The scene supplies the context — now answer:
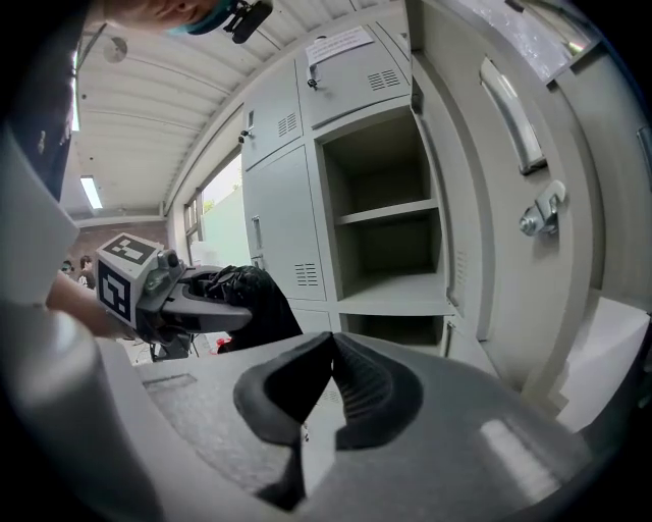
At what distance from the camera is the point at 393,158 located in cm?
51.2

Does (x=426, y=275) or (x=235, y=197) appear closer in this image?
(x=426, y=275)

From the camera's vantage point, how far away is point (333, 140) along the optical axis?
344mm

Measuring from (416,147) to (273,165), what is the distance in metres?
0.48

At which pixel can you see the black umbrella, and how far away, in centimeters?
(250, 296), 15.2 centimeters

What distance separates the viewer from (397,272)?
590mm

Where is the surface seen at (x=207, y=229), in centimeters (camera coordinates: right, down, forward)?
(-219.7, -51.1, 236.0)

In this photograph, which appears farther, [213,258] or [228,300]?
[213,258]

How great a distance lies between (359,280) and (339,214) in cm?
25.3

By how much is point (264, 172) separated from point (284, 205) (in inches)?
5.81

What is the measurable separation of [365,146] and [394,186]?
296 millimetres

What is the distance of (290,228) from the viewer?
16.26 inches

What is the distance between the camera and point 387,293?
1.258 ft

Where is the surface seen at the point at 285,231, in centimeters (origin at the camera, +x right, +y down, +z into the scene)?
(-12.0, -7.4, 42.3)

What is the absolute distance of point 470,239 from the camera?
16.2cm

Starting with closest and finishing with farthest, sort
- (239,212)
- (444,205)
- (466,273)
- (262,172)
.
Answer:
(466,273) < (444,205) < (262,172) < (239,212)

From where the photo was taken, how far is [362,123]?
291 mm

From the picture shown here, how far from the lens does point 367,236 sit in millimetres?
729

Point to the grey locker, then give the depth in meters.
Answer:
[392, 245], 0.681 meters
